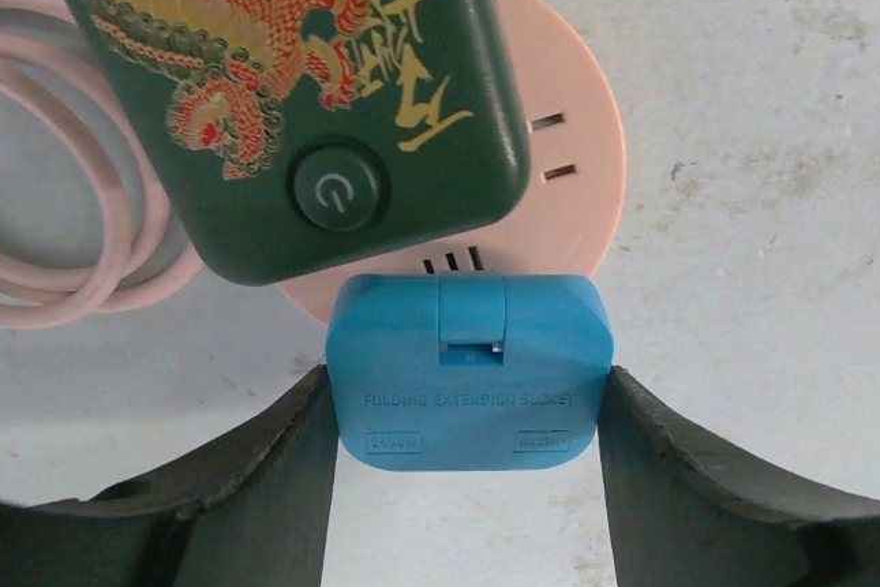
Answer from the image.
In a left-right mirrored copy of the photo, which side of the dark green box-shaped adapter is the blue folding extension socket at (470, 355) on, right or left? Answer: left
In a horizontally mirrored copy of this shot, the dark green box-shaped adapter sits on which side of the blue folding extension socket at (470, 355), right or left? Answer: right
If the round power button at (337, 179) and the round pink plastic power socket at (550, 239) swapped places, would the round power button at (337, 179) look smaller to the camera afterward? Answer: yes
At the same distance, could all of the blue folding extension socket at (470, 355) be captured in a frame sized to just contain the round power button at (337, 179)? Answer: no
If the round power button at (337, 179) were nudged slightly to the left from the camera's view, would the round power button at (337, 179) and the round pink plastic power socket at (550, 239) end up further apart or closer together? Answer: further apart
